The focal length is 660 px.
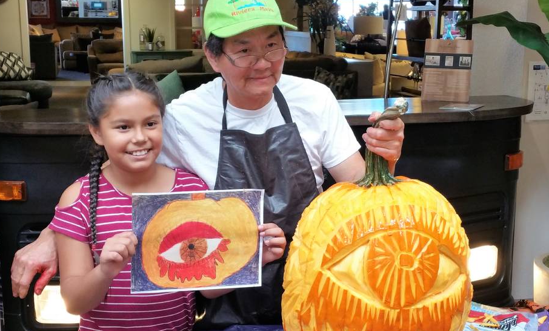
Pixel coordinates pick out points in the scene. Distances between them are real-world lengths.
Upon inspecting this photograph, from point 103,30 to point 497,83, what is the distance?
49.5 feet

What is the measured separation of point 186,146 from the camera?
1645 mm

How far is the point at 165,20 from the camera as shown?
12.2 metres

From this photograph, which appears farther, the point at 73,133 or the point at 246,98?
the point at 73,133

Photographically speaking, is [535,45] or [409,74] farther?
[409,74]

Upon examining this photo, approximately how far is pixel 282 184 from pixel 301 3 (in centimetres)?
905

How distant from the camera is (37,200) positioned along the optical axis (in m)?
2.42

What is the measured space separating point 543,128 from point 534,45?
2.67 ft

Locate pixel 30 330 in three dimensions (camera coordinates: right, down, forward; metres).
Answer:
(-0.95, 0.64, 2.58)

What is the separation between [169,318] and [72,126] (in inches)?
41.8

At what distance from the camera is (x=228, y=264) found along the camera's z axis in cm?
136

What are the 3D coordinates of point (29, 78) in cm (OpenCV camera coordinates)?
(-324, -115, 884)

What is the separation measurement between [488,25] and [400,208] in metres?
2.32

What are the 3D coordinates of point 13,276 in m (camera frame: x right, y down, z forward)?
(-0.56, 0.24, 1.42)

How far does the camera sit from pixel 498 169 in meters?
2.92

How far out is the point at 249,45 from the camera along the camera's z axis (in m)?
1.55

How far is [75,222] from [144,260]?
0.67 ft

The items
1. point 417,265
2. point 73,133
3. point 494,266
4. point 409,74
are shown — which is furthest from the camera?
point 409,74

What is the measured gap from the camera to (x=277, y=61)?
1572 millimetres

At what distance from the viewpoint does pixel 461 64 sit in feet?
9.96

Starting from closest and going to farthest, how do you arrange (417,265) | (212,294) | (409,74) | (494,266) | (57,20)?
(417,265)
(212,294)
(494,266)
(409,74)
(57,20)

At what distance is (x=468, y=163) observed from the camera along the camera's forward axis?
111 inches

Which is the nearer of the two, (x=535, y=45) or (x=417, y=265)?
(x=417, y=265)
